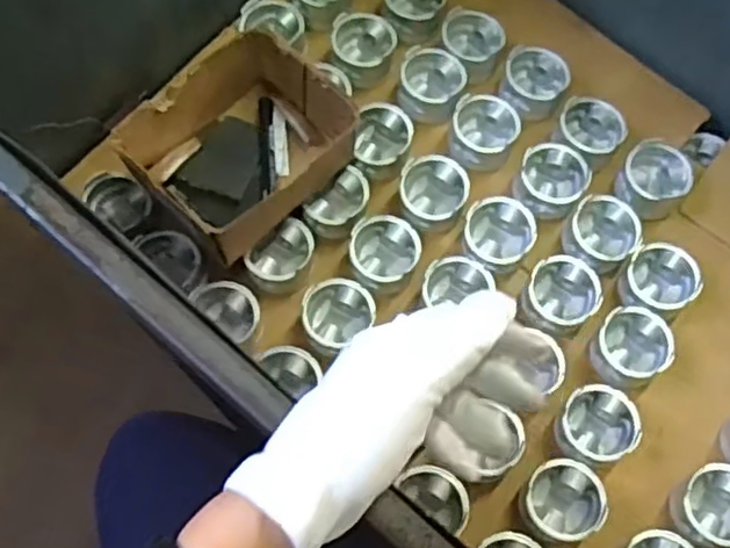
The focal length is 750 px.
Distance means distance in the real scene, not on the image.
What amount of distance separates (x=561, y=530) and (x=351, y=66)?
23.05 inches

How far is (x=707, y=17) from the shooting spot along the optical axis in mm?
881

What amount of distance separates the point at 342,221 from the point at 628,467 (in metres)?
0.410

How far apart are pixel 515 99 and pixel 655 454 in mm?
452

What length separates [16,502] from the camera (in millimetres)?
1080

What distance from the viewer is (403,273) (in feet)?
2.726

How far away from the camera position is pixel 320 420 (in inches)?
12.76

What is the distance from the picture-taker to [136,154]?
2.645ft

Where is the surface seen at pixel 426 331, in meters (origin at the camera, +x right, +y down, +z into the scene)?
(0.029, 0.027, 0.341)

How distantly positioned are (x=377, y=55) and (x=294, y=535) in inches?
29.31

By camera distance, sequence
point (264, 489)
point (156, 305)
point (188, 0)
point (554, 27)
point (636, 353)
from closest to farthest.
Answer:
1. point (264, 489)
2. point (156, 305)
3. point (636, 353)
4. point (188, 0)
5. point (554, 27)

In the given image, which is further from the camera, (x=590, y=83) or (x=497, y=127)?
(x=590, y=83)

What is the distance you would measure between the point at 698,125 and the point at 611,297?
0.848ft

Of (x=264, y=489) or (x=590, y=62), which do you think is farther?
(x=590, y=62)

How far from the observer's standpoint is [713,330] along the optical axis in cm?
85.0

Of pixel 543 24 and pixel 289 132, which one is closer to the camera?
pixel 289 132

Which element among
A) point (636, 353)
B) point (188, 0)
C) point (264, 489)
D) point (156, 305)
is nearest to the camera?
point (264, 489)

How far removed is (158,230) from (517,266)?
410mm

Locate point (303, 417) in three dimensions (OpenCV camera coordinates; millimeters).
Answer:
(-27, 65, 331)

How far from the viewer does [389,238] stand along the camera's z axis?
848mm

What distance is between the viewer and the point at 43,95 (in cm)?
81.7

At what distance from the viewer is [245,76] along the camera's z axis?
85.4 centimetres

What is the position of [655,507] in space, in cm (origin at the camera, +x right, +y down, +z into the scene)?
(30.2, 24.4, 75.3)
